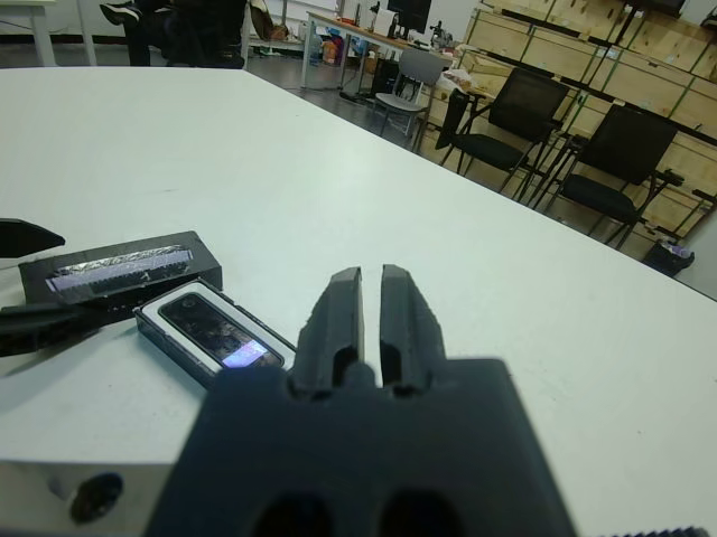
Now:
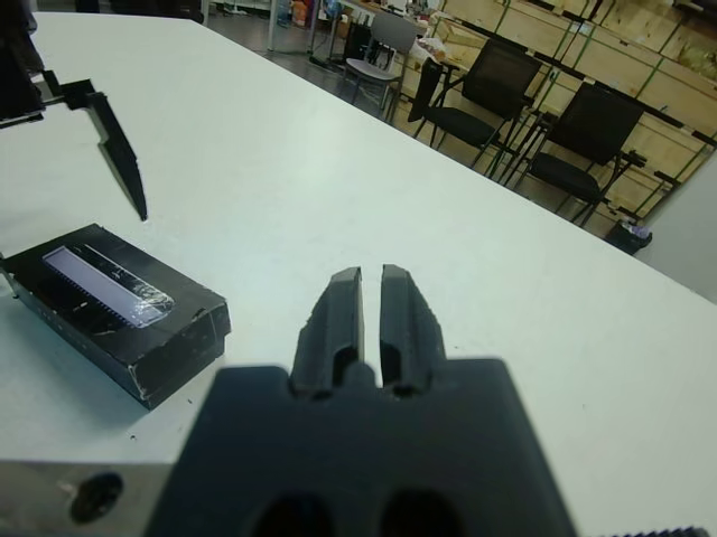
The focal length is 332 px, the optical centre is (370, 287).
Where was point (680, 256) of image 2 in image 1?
out of view
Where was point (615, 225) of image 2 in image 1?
[654, 245]
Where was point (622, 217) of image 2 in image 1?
[661, 237]
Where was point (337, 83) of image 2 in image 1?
[366, 115]
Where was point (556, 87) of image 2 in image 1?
[585, 110]
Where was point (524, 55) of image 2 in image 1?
[551, 81]
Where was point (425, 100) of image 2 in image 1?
[452, 127]
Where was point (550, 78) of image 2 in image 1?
[578, 102]
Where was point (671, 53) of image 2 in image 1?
[703, 72]
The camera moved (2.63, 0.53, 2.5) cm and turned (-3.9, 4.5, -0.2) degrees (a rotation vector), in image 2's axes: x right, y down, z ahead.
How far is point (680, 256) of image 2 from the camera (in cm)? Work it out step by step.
Match in image 1: out of view, so can't triangulate
Depth ≈ 228.3 cm
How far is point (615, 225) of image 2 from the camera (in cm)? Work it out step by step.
Match in image 1: (654, 245)
Lens distortion: small
Corrected for the turn = (654, 245) rotated by (3.9, -4.5, 0.2) degrees = (614, 226)
Disparity in x = 614 - 615 = -1 px, too small to triangulate
Depth ≈ 239.6 cm
